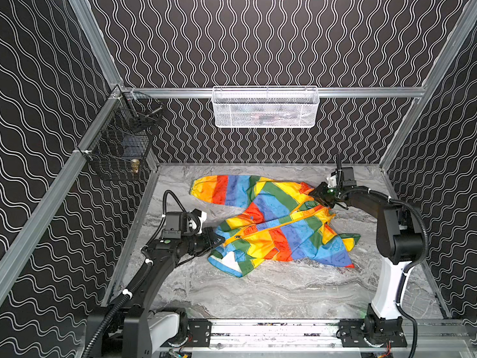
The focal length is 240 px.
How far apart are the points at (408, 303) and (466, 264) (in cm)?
21.9
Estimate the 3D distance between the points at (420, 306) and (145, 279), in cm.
86.7
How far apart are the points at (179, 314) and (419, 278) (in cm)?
82.4
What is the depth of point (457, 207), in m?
0.798
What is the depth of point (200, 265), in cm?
89.8
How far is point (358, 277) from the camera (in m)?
0.869
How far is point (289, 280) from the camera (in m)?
0.866
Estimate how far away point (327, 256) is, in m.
0.881
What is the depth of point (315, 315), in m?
0.793
